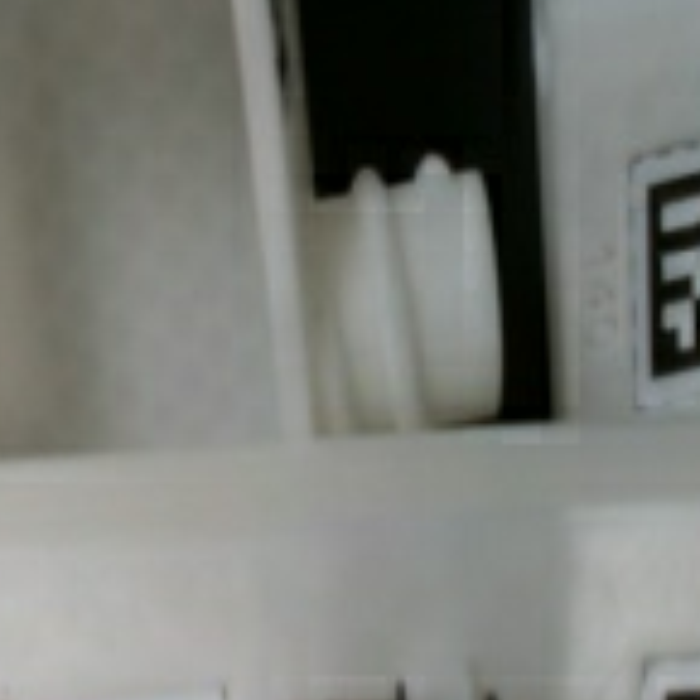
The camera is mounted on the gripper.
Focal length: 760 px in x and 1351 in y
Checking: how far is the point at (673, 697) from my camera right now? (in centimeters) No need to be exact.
8

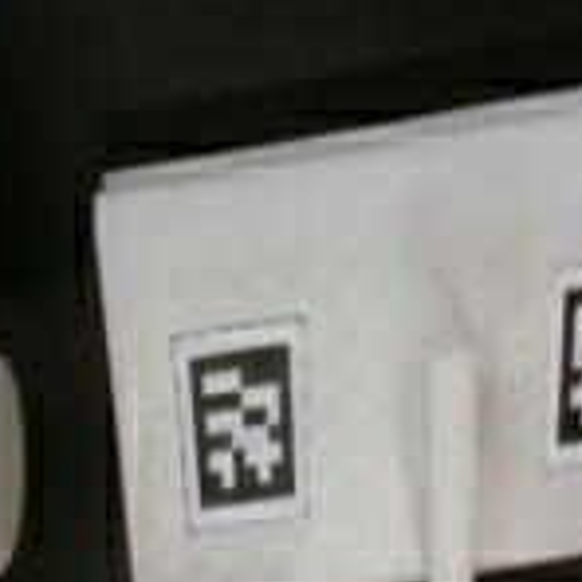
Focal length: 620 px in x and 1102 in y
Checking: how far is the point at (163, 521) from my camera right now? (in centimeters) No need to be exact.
13

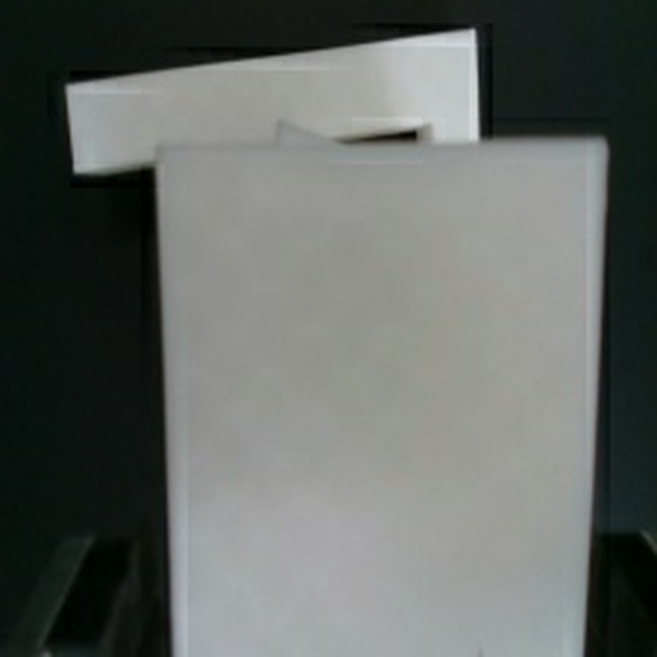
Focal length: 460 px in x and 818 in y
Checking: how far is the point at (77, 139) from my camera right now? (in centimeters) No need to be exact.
19

